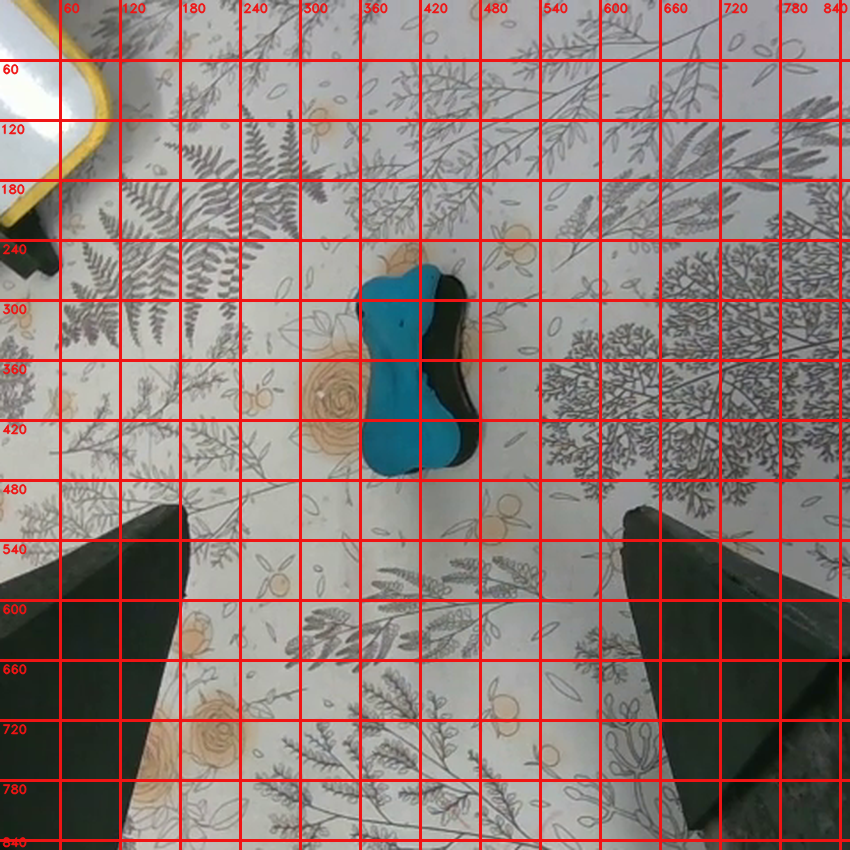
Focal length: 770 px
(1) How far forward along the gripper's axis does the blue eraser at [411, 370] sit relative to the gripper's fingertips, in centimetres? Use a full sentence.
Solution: Moving straight along its axis, the tool tip reaches the level of the blue eraser at [411, 370] after 10 centimeters.
